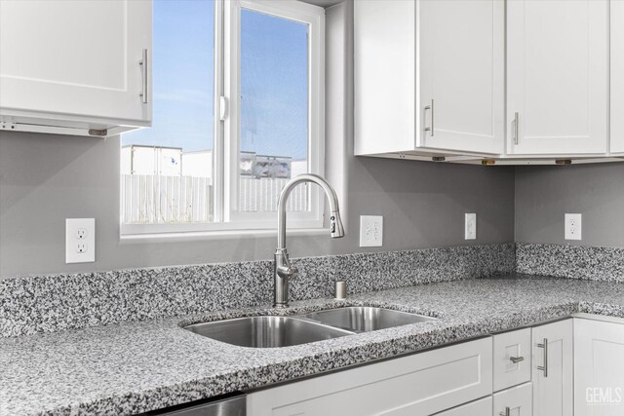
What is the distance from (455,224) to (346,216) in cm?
65

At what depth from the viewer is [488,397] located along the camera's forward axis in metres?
1.67

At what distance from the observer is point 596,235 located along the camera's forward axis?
8.44 feet

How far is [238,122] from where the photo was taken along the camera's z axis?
1.98 metres

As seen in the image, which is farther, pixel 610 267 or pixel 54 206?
pixel 610 267

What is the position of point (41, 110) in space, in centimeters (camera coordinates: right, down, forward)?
(-56, -20, 120)

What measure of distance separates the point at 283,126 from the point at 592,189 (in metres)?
1.43

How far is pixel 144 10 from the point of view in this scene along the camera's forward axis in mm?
1342

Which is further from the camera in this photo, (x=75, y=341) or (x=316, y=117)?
(x=316, y=117)

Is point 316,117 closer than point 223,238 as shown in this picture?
No

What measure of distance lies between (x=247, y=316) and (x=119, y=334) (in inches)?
16.0

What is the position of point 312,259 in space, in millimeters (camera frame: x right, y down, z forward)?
(2, 177, 2004)

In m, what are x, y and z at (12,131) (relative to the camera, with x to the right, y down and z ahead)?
(-0.73, -0.19, 1.42)

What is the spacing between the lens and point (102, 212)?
1571 mm

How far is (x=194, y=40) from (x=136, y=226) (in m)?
0.64

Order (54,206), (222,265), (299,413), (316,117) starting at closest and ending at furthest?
(299,413), (54,206), (222,265), (316,117)

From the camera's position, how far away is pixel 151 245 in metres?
1.66

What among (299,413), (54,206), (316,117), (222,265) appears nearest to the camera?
(299,413)

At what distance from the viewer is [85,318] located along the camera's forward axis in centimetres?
150

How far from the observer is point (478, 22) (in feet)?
7.16

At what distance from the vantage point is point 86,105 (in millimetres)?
1258

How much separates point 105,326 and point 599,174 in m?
2.13

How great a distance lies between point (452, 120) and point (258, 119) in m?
0.69
